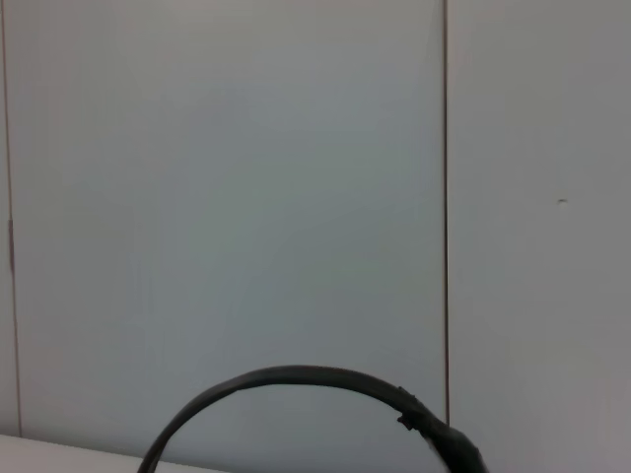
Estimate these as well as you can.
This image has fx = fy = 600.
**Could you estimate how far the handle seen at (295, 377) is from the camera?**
473 millimeters

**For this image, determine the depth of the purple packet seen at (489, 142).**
I'd need a view that shows the purple packet, and this one doesn't.

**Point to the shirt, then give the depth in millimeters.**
I can't find the shirt in this picture.

